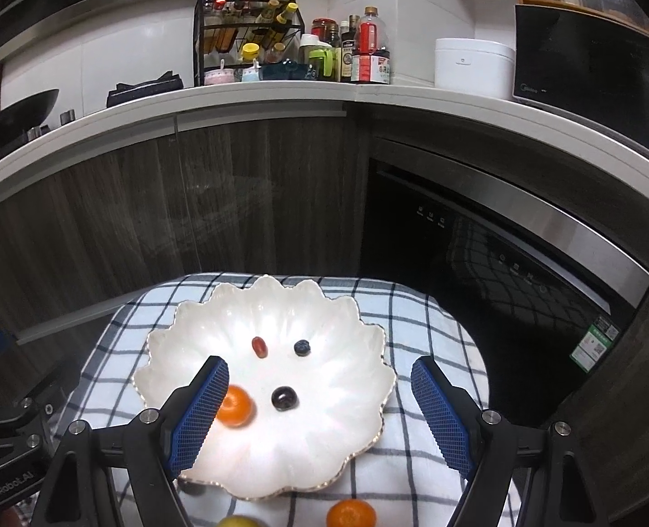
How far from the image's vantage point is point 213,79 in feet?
1.914

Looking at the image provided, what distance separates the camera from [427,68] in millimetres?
639

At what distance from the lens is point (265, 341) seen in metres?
0.351

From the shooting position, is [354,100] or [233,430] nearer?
[233,430]

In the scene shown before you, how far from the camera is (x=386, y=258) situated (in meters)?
0.652

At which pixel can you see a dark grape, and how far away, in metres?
(283, 397), 0.274 metres

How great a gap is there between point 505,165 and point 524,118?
8.8cm

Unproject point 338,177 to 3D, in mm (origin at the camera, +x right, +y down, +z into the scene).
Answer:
(33, -202, 640)

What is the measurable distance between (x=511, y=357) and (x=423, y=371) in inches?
16.51

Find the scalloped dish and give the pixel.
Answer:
(352, 331)

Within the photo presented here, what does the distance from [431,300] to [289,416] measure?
30.0cm

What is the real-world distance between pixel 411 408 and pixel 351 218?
517 millimetres

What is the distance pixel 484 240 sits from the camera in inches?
15.63

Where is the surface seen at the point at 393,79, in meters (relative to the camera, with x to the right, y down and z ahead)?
(0.185, -0.497, 0.621)

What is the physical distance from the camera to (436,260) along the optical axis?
50.9 cm

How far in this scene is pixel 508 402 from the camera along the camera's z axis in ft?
1.288

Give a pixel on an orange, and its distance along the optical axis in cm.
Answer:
(234,406), 25.0 cm

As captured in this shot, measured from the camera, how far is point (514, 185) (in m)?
0.325

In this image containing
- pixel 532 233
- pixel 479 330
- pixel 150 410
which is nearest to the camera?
pixel 150 410

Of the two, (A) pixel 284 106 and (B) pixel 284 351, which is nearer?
(B) pixel 284 351
